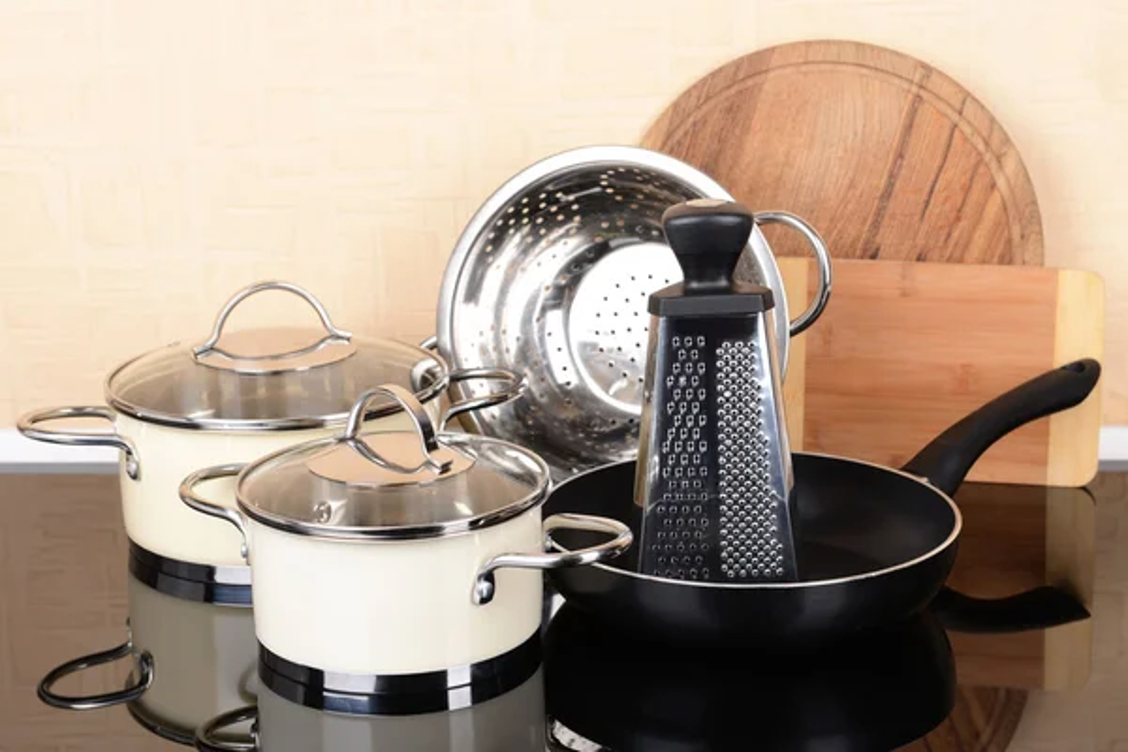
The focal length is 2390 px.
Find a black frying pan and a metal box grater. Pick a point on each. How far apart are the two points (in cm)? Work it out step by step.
Black frying pan: pixel (835, 544), depth ≈ 139.4 cm
Metal box grater: pixel (715, 416), depth ≈ 131.0 cm
Difference across the image ≈ 10.7 cm
Depth difference = 139.4 - 131.0 = 8.4 cm
Straight-line distance = sqrt(difference across the image^2 + depth difference^2) = sqrt(10.7^2 + 8.4^2) = 13.6 cm
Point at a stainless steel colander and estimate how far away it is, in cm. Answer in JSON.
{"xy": [581, 294], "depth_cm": 156.2}
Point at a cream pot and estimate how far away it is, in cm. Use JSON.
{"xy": [234, 414], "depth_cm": 136.1}
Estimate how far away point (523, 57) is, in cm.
161.4
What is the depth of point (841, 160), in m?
1.59
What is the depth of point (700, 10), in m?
1.60
